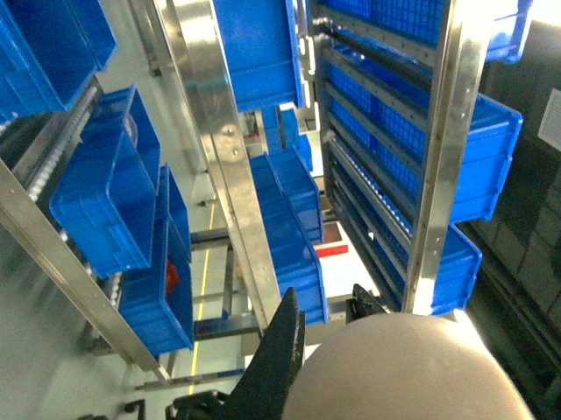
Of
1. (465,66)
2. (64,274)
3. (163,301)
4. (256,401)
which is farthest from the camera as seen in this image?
(163,301)

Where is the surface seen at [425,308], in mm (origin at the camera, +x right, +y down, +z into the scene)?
(503, 338, 1305)

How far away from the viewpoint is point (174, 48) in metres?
0.664

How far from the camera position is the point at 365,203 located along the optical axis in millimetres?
1671

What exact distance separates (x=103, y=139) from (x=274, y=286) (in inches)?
31.20

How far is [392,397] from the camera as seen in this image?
6.7 cm

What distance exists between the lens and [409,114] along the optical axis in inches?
39.11

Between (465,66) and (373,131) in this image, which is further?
(373,131)

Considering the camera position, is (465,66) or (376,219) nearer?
(465,66)

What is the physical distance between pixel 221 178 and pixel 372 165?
0.695 metres

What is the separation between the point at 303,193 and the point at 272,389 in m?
1.554

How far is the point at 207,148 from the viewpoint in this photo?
2.658 ft

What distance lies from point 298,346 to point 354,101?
1.470 meters

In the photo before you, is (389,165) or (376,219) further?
(376,219)

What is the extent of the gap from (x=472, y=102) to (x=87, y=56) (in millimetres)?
1155

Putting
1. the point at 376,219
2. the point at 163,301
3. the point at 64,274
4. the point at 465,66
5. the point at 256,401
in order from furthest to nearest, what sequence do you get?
the point at 376,219 → the point at 163,301 → the point at 64,274 → the point at 465,66 → the point at 256,401

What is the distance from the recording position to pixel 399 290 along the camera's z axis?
143.6 centimetres

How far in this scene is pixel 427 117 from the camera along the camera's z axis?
0.924 m

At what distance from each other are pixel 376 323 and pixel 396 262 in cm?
135.9

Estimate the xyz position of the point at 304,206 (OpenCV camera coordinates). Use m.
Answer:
(0.069, -0.054, 1.654)

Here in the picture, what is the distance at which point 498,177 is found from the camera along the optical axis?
1.006 meters

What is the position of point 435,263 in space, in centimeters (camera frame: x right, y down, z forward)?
(48.0, 15.4, 116.5)

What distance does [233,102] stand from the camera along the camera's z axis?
2.514 ft
